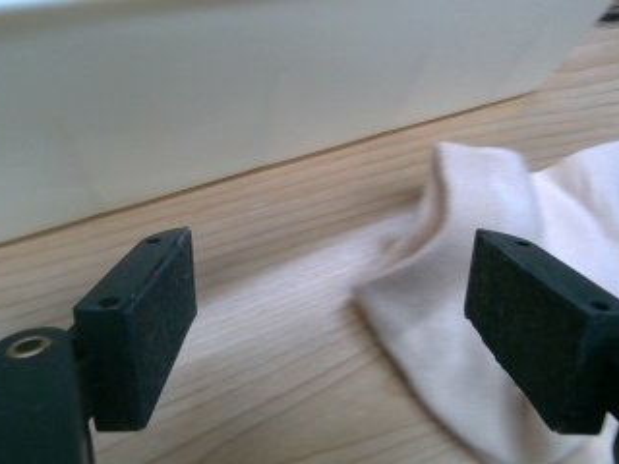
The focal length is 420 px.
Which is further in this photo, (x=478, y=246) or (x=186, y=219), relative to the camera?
(x=186, y=219)

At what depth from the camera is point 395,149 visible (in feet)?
0.59

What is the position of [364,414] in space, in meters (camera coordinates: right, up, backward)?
(0.016, -0.053, -0.122)

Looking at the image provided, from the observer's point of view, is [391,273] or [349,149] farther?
[349,149]

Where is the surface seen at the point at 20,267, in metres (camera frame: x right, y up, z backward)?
(-0.089, -0.011, -0.124)

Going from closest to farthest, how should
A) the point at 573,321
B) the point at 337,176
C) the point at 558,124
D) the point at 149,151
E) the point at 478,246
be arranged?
the point at 573,321
the point at 478,246
the point at 149,151
the point at 337,176
the point at 558,124

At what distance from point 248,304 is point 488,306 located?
0.234 ft

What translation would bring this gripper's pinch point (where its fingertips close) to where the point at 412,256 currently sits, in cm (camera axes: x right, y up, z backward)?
(2.5, -0.1, -1.3)

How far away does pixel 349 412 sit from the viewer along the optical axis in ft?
0.40

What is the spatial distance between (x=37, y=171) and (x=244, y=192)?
0.07 m

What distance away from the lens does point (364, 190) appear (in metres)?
0.17

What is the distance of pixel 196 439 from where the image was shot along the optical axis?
0.11 metres

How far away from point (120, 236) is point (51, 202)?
0.02 metres

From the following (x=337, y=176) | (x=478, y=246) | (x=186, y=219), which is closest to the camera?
(x=478, y=246)

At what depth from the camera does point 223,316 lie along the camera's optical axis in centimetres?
12.9

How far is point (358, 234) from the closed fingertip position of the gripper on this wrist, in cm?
4.3

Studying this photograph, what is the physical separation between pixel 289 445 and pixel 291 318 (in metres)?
0.04

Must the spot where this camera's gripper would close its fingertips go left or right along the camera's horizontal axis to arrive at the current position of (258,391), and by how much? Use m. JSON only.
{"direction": "left", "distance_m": 0.020}

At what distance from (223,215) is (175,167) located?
2.5 cm

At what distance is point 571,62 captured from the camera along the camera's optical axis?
24.1 cm

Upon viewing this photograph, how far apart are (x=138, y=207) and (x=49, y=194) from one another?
31 mm

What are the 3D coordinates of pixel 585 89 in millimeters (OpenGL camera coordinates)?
(147, 76, -228)

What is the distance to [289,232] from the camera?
0.15 m

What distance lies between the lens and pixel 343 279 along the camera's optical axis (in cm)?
14.3

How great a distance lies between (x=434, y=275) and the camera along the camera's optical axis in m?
0.13

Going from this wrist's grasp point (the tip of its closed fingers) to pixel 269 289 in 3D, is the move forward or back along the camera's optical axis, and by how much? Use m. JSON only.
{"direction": "forward", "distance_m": 0.024}

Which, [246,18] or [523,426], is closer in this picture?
[246,18]
